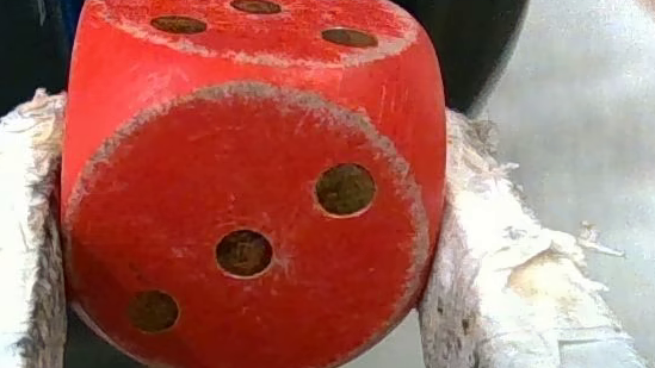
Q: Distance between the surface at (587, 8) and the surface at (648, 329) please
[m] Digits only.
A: 0.51
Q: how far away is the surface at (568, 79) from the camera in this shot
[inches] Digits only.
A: 42
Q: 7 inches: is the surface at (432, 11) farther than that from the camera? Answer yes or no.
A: Yes
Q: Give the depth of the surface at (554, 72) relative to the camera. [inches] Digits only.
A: 43
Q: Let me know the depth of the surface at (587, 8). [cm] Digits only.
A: 117
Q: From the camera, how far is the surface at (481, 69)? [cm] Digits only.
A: 43
